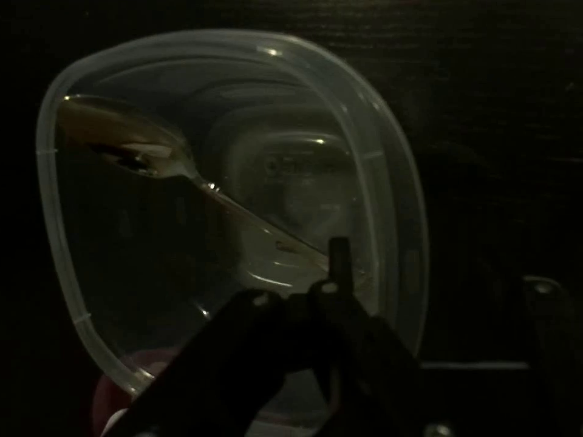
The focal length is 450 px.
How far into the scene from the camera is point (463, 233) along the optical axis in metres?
0.21

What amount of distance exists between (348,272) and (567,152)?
0.374ft

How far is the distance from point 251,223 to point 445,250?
0.345ft

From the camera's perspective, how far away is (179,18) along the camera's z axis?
250 millimetres

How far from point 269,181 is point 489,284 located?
0.422ft

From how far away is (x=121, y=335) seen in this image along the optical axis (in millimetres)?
222

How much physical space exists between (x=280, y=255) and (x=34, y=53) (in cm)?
21.6

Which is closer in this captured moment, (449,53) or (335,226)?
(449,53)

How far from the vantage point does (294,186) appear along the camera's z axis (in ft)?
0.77

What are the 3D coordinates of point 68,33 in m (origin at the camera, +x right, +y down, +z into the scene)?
(-0.138, -0.116, 0.290)

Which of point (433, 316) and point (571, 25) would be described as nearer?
point (571, 25)

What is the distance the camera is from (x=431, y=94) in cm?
19.7

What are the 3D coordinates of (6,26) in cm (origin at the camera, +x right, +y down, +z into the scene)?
(-18.9, -12.8, 31.4)

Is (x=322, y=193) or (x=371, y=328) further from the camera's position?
(x=322, y=193)

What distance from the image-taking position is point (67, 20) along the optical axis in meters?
0.29

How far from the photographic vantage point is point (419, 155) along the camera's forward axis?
0.21 meters

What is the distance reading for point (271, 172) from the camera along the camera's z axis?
235mm
